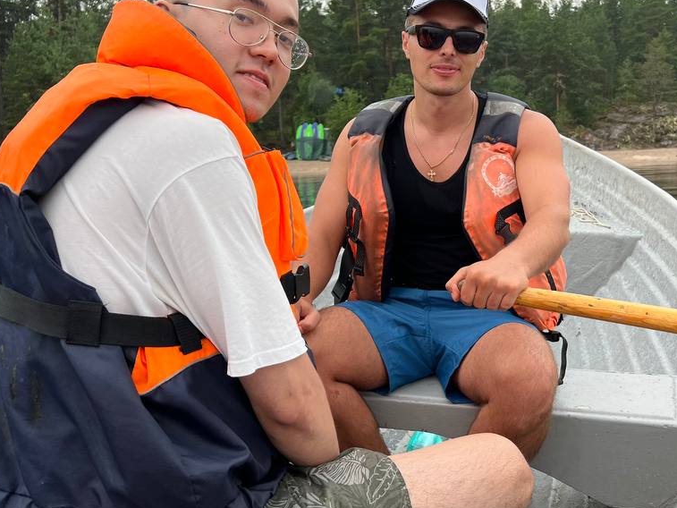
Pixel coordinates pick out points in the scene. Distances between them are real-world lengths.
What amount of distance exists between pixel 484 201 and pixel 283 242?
38.2 inches

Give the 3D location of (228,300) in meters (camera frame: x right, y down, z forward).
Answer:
(-0.15, 0.07, 1.08)

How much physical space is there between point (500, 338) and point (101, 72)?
1159 millimetres

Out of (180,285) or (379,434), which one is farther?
(379,434)

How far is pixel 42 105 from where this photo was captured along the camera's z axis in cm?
115

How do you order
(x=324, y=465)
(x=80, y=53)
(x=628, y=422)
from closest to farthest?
(x=324, y=465) < (x=628, y=422) < (x=80, y=53)

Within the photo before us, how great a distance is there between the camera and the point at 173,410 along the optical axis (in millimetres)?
1113

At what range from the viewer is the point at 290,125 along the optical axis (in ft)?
143

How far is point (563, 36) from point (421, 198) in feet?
152

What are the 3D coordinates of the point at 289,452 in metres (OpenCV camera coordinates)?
(-0.08, 0.33, 1.25)

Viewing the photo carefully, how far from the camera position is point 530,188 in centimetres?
217

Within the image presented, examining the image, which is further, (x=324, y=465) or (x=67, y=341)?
(x=324, y=465)

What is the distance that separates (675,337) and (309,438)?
2.10 m

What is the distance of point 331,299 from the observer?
144 inches

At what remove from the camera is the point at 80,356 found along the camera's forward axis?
1080 mm

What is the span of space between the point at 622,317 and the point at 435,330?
0.50m

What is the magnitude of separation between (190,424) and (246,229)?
0.30m

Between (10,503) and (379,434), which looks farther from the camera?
(379,434)

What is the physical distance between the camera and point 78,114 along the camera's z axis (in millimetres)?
1094

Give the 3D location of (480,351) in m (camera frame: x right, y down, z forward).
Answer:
(0.36, 0.25, 1.90)

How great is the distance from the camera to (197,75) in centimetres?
124

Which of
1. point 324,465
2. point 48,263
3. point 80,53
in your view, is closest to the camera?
point 48,263

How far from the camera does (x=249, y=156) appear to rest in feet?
4.27
